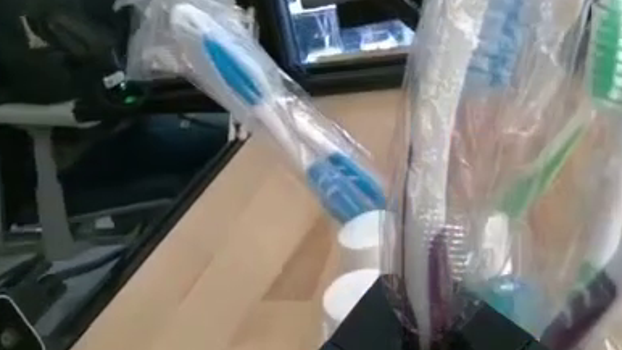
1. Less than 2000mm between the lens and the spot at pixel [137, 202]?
Yep.
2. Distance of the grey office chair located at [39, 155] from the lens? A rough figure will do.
1138mm.
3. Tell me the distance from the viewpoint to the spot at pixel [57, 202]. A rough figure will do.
1183mm.
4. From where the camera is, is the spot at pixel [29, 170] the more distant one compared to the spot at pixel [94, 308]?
Yep.
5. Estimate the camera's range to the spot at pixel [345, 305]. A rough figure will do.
140mm.
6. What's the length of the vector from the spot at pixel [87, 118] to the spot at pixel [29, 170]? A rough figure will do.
582mm.
